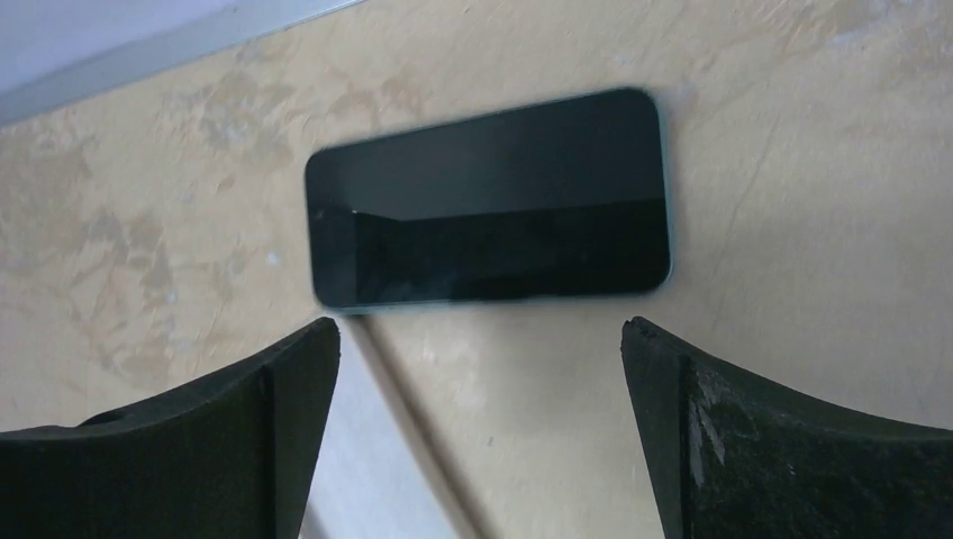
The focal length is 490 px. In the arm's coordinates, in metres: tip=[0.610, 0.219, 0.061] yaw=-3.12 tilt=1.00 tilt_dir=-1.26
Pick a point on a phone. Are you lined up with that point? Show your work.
Phone: pixel (498, 207)
Where the gripper would land if lowered straight down: (522, 322)
Gap right in the picture ≈ -0.008 m
Gap up in the picture ≈ 0.043 m
Picture right, in the arm's axes = (cos(yaw), sin(yaw)) = (cos(-3.12), sin(-3.12)) = (-1.000, -0.022)
Picture up, in the arm's axes = (-sin(yaw), cos(yaw)) = (0.022, -1.000)
Move = gap right * picture right + gap up * picture up = -0.008 * (-1.000, -0.022) + 0.043 * (0.022, -1.000) = (0.009, -0.043) m
Target = tip + move = (0.610, 0.219) + (0.009, -0.043) = (0.619, 0.176) m
Distance to move = sqrt(0.009^2 + (-0.043)^2) = 0.044 m
Lined up (within 0.02 m)? 0.044 >= 0.02, so no
